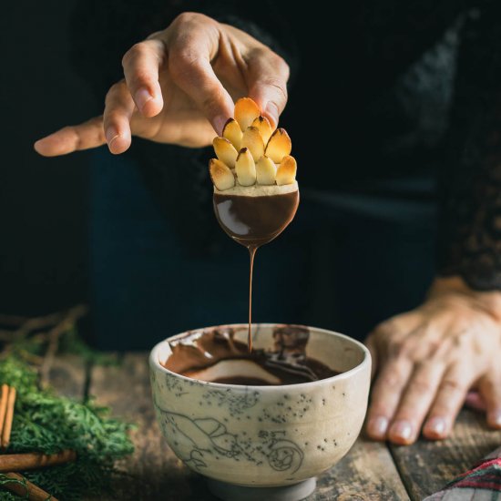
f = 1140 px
| the toasted almond slice at (245, 168) → the bowl rim at (272, 387) length | 0.13m |
| the ceramic bowl at (264, 414) grasp width | 0.12m |
| the toasted almond slice at (245, 168) width estimate | 0.01m |
| physical length of the bowl rim at (272, 387) | 0.13m |
| the toasted almond slice at (245, 168) length | 0.02m |
